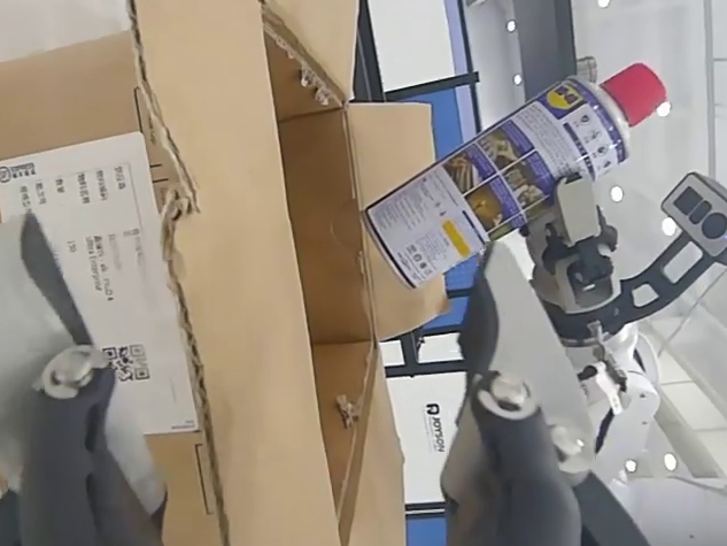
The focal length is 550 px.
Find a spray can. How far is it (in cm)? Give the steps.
Position in the image: (500, 179)
Edge pixels: (385, 253), (658, 79)
Size in pixels = √((658 − 385)² + (253 − 79)²) = 324 px
Physical size ≈ 19.7 cm
Depth = focal length × physical size ÷ size in pixels = 550 × 19.7 ÷ 324 = 33.4 cm
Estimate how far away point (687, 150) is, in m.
5.351
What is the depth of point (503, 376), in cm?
9.1
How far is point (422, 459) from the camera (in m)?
3.639
